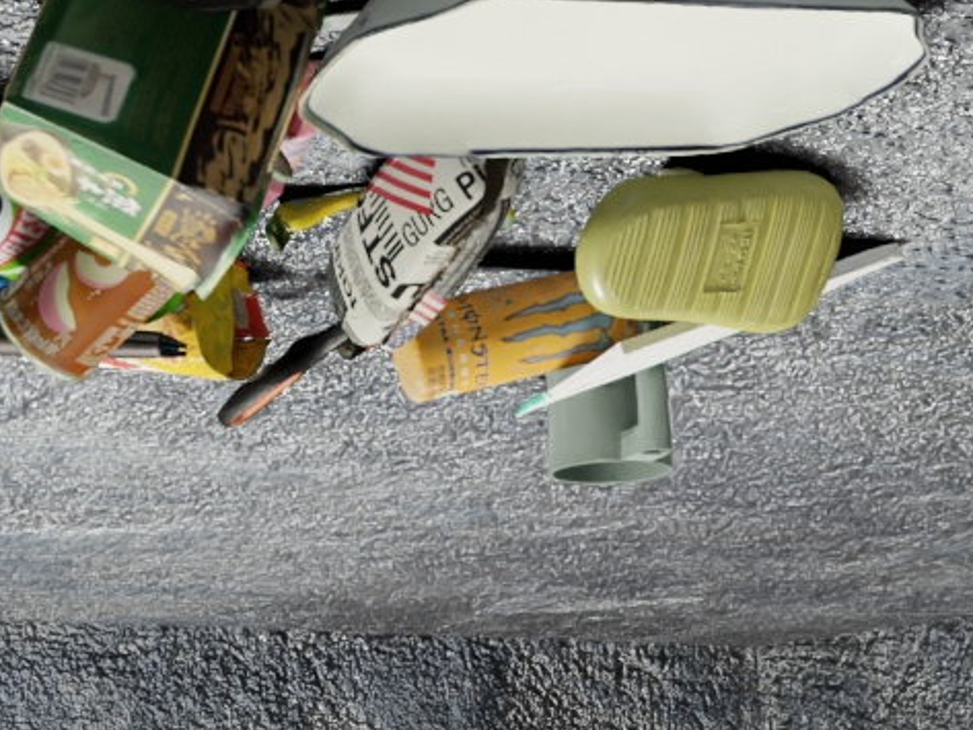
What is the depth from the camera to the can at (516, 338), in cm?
113.7
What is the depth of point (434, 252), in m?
0.913
